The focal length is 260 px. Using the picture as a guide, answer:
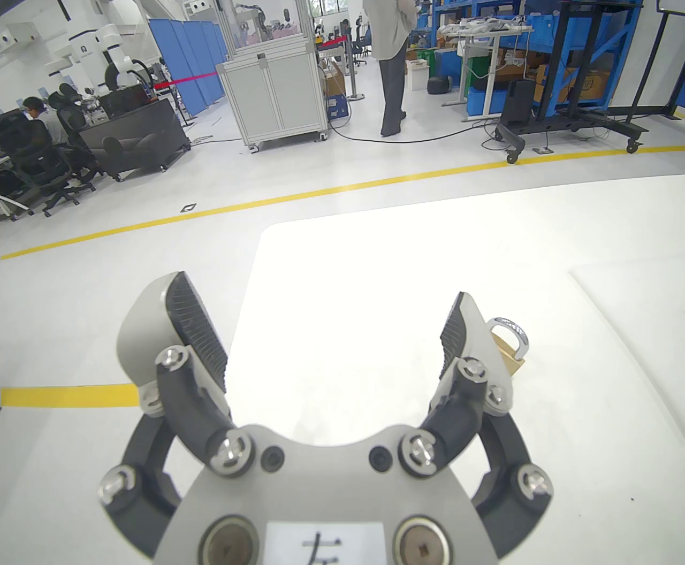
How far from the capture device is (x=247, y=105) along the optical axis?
102.21 inches

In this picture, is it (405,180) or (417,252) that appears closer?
(417,252)

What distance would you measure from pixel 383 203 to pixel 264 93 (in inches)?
74.66

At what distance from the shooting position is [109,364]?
3.883ft

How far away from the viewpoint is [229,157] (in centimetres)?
297.8

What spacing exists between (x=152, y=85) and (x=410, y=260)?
4255 millimetres

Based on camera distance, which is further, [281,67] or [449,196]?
[281,67]

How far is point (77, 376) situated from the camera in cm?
115.6

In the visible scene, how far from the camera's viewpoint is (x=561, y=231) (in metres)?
0.346

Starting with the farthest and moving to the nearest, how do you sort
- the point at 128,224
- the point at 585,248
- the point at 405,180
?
the point at 128,224 → the point at 405,180 → the point at 585,248

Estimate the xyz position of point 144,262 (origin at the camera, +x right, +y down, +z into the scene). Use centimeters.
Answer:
(-131.7, -13.9, 174.2)

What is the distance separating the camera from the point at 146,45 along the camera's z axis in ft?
15.892

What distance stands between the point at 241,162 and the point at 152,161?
1263 millimetres

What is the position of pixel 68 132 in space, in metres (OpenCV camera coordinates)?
(-3.336, -1.886, 2.912)

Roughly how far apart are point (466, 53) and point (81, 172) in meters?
5.083

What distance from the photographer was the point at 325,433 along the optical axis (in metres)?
0.233

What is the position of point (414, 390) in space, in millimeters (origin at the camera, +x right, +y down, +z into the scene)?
(78, 104, 244)

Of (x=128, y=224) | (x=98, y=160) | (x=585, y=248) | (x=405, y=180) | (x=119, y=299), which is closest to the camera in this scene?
(x=585, y=248)

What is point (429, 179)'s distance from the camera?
1.849 m

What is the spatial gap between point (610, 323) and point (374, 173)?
2032 millimetres

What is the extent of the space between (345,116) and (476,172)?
2.303 metres

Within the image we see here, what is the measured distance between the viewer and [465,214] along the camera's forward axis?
1.334 ft
